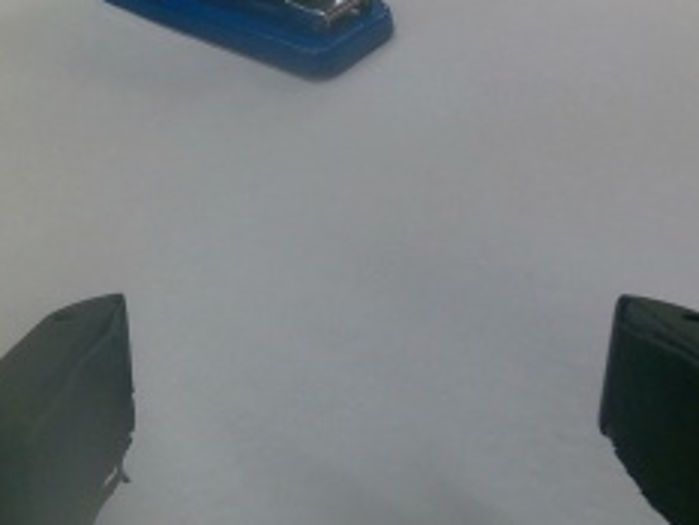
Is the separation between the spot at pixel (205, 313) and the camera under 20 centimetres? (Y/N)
Y

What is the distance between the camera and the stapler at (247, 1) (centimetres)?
25.0 centimetres

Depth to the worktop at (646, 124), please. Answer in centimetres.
21.9 centimetres

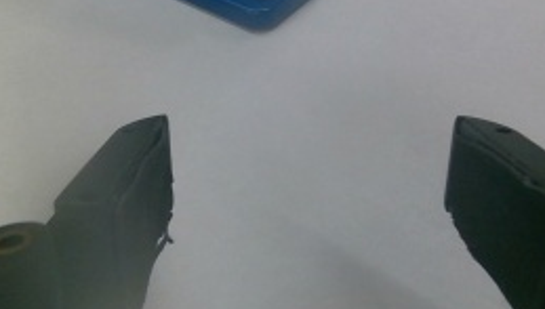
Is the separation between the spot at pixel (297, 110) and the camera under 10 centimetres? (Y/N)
N

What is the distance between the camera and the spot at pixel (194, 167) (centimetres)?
17.0 centimetres

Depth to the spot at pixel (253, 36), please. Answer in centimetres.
21.1 centimetres

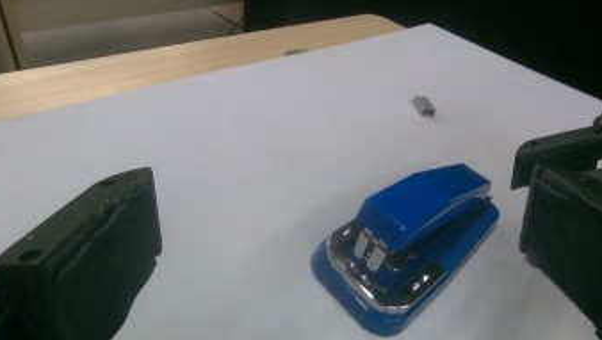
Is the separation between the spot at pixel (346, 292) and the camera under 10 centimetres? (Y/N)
N

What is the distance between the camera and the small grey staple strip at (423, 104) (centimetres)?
36.3 centimetres

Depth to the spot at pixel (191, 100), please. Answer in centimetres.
30.5 centimetres

